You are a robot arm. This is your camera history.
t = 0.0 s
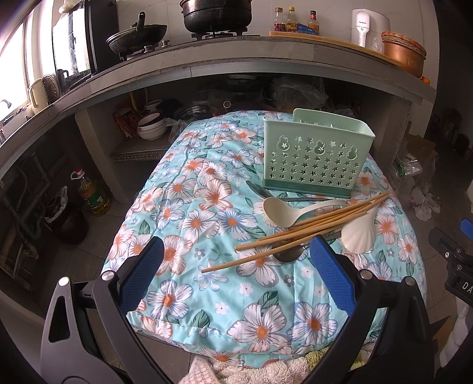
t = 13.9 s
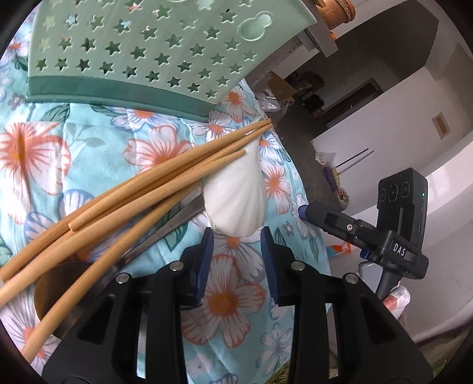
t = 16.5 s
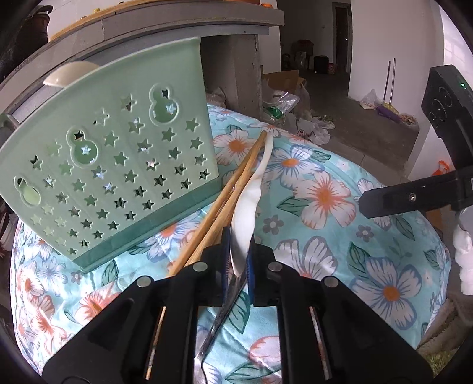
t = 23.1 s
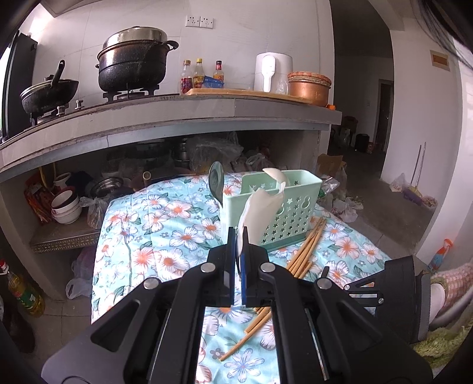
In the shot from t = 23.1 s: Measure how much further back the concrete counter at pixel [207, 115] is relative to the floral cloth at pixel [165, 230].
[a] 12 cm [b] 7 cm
a
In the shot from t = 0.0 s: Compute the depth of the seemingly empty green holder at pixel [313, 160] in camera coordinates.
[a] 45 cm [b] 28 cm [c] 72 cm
b
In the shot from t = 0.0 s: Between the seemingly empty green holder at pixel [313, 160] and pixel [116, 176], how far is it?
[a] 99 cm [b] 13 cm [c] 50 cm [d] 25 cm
a
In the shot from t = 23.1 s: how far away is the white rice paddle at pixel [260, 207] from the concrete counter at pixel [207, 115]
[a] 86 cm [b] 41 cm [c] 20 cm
b
